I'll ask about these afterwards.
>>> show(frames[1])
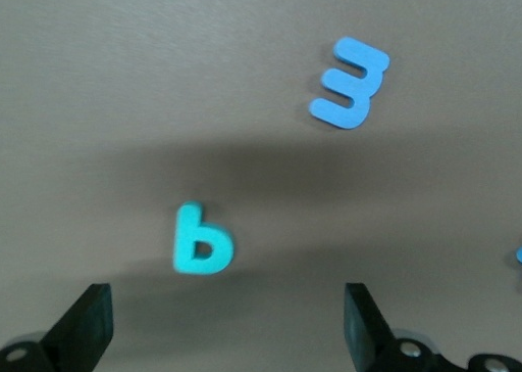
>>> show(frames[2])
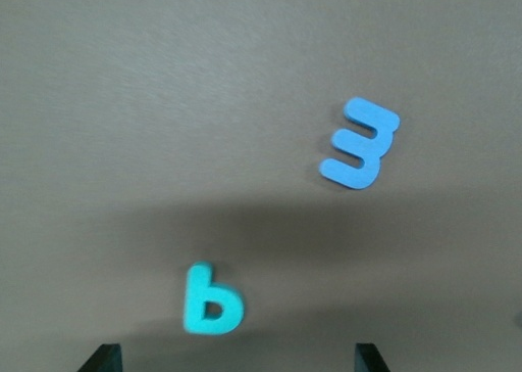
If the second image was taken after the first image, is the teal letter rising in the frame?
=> No.
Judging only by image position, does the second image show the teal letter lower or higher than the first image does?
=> Lower.
